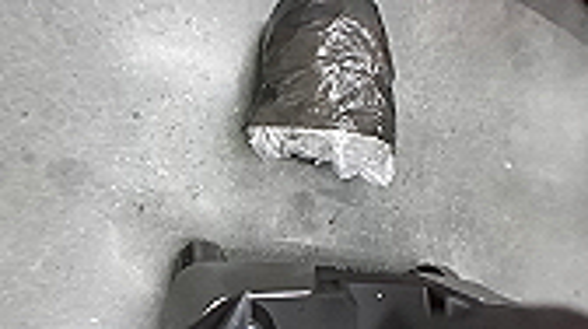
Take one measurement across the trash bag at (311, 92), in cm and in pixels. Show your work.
True size ~ 24.5 cm
Endpoints: (257, 92), (390, 92)
Size in the image = 390 - 257 = 133 px
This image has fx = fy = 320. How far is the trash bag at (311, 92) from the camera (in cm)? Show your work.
Depth = focal length * true size / size in the image = 320 * 24.5 / 133 = 58.9 cm
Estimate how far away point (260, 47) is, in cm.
73.3
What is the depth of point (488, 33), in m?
1.081
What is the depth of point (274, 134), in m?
0.585
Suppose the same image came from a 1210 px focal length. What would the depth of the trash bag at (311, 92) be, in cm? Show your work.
Depth = focal length * true size / size in the image = 1210 * 24.5 / 133 = 222.9 cm
